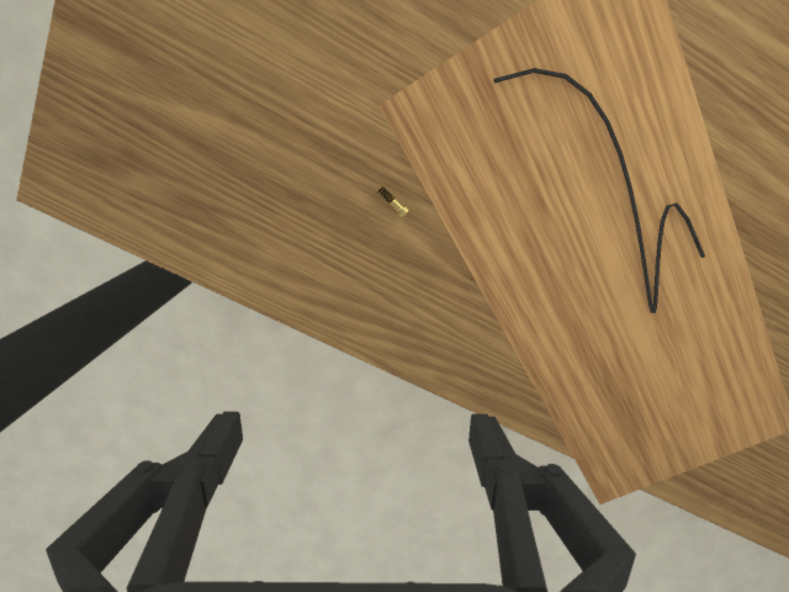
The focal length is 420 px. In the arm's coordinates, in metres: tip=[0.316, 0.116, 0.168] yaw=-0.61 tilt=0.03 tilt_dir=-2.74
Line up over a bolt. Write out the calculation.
Bolt: at (393, 202)
Going straight down, the gripper lands at: (376, 255)
Offset right in the picture ≈ 0.016 m
Offset up in the picture ≈ 0.051 m
Picture right, in the arm's axes = (cos(yaw), sin(yaw)) = (cos(-0.61), sin(-0.61)) = (0.820, -0.573)
Picture up, in the arm's axes = (-sin(yaw), cos(yaw)) = (0.573, 0.820)
Move = offset right × picture right + offset up × picture up = 0.016 × (0.820, -0.573) + 0.051 × (0.573, 0.820) = (0.042, 0.033) m
Goal = tip + move = (0.316, 0.116) + (0.042, 0.033) = (0.358, 0.149) m
Distance to move = √(0.042² + 0.033²) = 0.053 m
Lined up already (within 0.02 m)? 0.053 ≥ 0.02, so no
